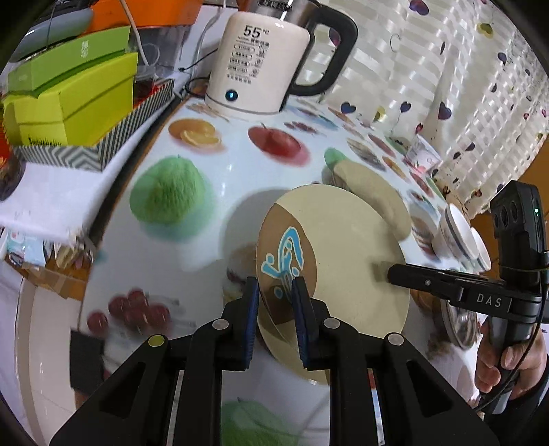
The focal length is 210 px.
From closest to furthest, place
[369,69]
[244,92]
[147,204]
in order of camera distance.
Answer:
[147,204]
[244,92]
[369,69]

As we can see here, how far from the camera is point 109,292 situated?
119 mm

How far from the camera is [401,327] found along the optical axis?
14.3 cm

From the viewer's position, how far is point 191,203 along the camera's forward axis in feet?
0.61

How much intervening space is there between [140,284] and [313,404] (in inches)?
6.47

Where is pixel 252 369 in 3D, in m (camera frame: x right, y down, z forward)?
(-0.015, 0.101, 0.129)

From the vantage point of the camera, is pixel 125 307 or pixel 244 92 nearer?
pixel 125 307

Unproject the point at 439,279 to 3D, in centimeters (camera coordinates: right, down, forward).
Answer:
(12.6, 3.7, 11.9)

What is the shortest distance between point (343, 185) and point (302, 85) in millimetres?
193

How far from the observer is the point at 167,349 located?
0.06 metres

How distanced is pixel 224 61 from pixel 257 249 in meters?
0.29

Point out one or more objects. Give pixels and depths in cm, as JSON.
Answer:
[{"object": "beige plate", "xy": [343, 261], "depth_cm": 16.9}, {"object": "fruit-print table", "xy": [220, 213], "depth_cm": 19.3}, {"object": "white kettle", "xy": [261, 65], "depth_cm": 23.4}]

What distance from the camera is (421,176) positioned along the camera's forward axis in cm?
51.5

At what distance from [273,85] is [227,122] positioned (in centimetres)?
9.3

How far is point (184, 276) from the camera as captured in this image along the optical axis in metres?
0.15

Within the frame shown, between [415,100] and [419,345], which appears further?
[415,100]

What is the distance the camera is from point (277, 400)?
11.9cm

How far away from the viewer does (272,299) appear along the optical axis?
119 mm
